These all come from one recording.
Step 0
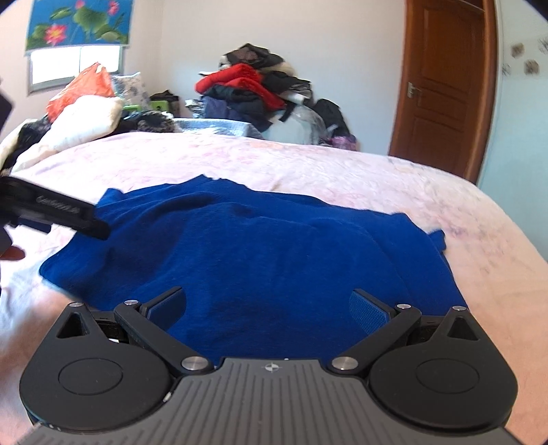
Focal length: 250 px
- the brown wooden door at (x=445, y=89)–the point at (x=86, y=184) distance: 259.2 cm
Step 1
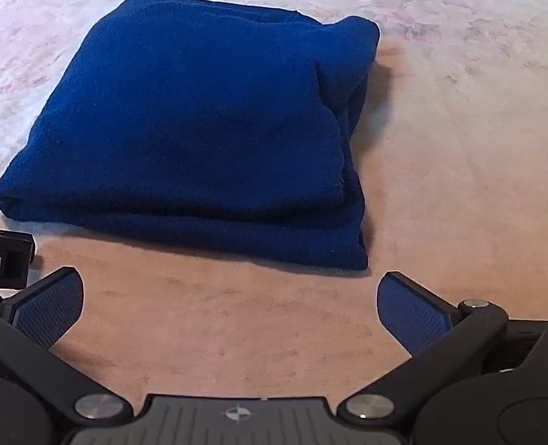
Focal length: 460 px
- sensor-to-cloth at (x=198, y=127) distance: 24.4 cm
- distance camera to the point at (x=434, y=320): 10.3 cm
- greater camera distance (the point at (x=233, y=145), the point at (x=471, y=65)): the point at (x=471, y=65)
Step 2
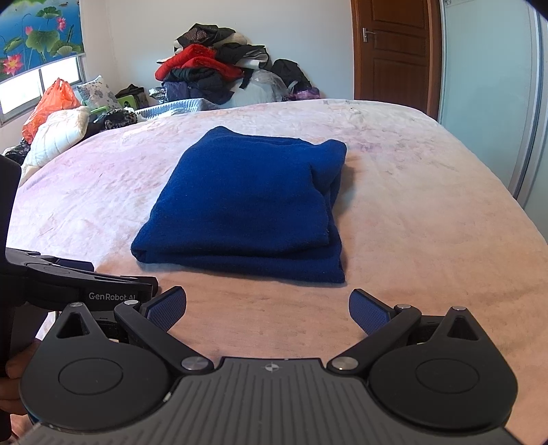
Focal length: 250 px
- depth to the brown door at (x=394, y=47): 168.2 cm
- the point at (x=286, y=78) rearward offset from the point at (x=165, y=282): 166.9 cm
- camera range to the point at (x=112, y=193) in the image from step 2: 37.4 cm
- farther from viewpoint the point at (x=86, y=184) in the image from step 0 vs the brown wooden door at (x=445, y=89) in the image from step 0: the brown wooden door at (x=445, y=89) in the image from step 0
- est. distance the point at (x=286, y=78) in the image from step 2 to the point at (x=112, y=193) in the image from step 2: 197.1 cm
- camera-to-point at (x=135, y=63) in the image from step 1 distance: 27.2 cm
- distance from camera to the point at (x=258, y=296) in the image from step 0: 19.1 cm
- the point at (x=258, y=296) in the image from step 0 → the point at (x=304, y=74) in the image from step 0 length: 238.3 cm
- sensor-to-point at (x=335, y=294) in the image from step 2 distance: 18.9 cm
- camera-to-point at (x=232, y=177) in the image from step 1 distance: 22.8 cm
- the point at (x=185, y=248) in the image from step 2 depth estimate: 22.0 cm
